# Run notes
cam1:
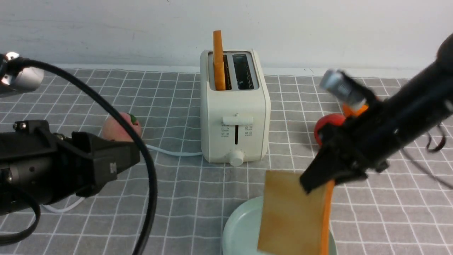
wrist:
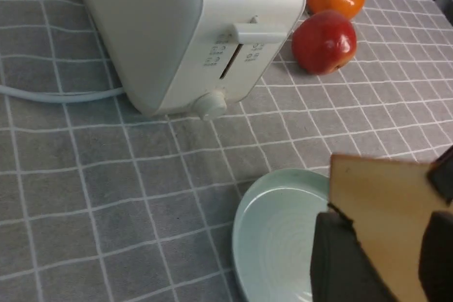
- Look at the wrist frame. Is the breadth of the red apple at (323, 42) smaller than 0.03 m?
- nope
